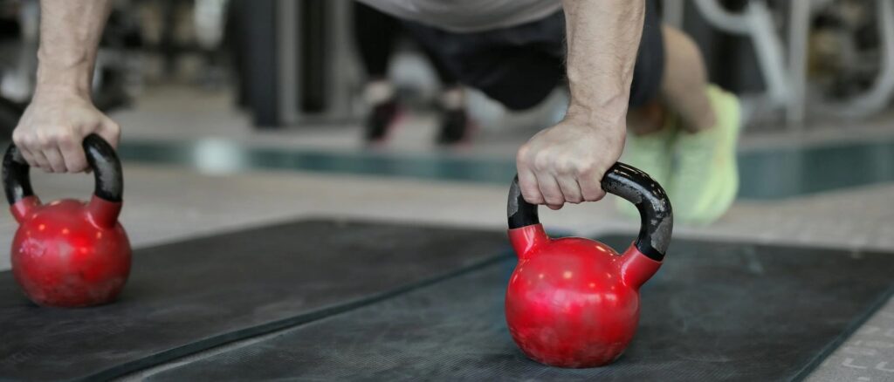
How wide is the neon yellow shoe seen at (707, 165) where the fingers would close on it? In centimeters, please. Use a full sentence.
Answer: The neon yellow shoe seen at (707, 165) is approximately 11.1 centimeters in width.
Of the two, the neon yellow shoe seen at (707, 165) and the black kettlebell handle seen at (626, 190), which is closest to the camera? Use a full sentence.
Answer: Between the black kettlebell handle seen at (626, 190) and the neon yellow shoe seen at (707, 165), the nearer to the camera turns out to be the black kettlebell handle.
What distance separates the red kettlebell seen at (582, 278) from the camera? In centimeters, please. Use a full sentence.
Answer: In this image, the depth of the red kettlebell seen at (582, 278) is roughly 157.1 centimeters.
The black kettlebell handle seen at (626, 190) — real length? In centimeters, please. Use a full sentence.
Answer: The estimated length of the black kettlebell handle seen at (626, 190) is 16.7 centimeters.
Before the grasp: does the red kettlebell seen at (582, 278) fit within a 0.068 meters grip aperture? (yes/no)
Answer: No
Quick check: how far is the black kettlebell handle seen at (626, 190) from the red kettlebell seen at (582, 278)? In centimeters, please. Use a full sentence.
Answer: The 3D distance between the black kettlebell handle seen at (626, 190) and the red kettlebell seen at (582, 278) comes to 10.2 centimeters.
